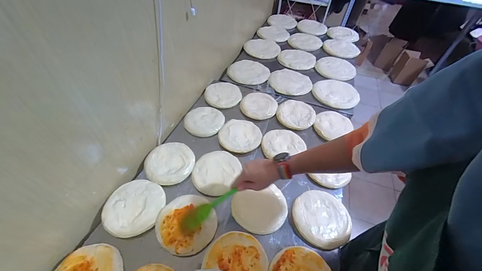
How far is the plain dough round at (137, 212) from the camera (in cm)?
55.8
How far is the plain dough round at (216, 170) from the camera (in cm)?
64.8
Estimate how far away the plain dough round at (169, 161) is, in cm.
65.2
